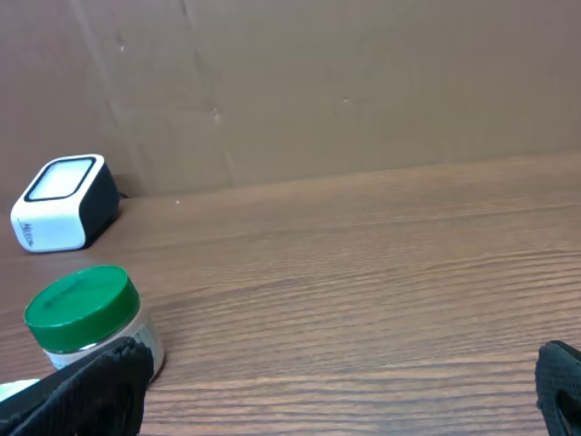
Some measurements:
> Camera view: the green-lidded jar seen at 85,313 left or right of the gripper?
left
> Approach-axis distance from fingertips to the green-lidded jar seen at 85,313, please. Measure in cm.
13.5
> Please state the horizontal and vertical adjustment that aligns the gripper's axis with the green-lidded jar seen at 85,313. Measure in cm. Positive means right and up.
(-17.6, -9.4)
